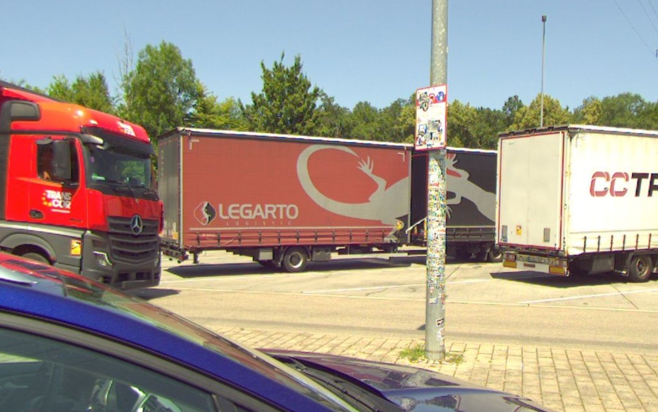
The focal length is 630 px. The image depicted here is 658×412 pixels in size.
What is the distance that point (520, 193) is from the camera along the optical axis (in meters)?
16.8

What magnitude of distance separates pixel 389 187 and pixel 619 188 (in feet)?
23.4

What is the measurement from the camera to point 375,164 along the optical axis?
67.2 ft

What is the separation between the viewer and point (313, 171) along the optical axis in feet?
63.7

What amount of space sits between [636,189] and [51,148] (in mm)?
14516

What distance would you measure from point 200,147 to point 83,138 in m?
5.66

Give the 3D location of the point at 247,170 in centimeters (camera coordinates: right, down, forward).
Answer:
(-236, -98, 1843)

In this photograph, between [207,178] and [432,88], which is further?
[207,178]

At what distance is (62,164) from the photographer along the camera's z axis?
543 inches

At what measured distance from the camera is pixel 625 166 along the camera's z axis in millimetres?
16692

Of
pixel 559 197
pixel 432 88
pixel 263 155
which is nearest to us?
pixel 432 88

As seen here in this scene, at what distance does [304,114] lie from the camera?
45.3 m

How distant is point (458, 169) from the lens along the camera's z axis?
22136 millimetres

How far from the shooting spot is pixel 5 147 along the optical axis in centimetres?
1188

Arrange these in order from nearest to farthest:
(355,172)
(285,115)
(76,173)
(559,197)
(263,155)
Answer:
(76,173) < (559,197) < (263,155) < (355,172) < (285,115)

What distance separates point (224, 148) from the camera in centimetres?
1810

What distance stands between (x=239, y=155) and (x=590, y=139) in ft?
31.6

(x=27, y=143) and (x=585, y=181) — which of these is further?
(x=585, y=181)

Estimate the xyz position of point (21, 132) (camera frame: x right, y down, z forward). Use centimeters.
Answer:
(-560, -128, 1176)

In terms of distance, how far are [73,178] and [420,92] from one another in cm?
783

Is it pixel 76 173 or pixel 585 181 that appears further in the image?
pixel 585 181

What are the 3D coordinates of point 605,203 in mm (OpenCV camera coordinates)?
(7347, -74, 16393)

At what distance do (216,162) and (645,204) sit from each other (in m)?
12.1
